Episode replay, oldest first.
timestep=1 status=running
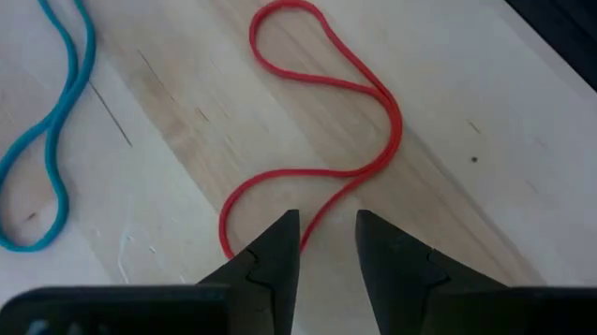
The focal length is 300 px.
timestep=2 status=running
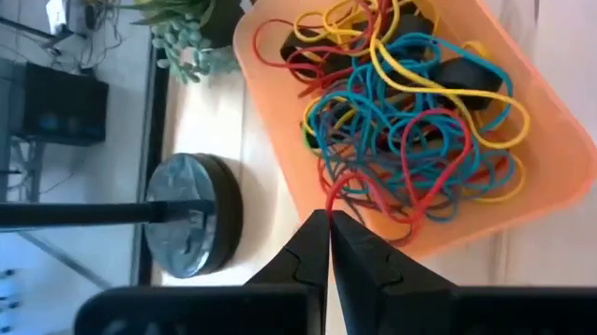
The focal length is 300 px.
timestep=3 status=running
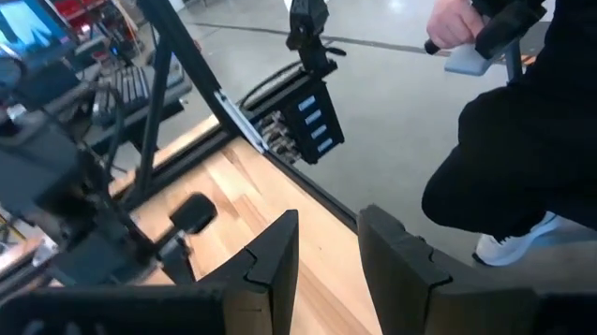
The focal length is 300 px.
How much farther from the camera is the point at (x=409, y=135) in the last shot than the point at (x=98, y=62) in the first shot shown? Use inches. 58.6 inches.
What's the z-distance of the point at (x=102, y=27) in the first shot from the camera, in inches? 5.0 inches.
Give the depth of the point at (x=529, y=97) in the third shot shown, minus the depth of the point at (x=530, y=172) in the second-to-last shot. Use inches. 16.9 inches.
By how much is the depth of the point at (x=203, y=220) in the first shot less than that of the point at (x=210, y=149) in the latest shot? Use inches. 20.3 inches.
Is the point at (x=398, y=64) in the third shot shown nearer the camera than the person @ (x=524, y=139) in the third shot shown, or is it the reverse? The person @ (x=524, y=139) in the third shot shown.
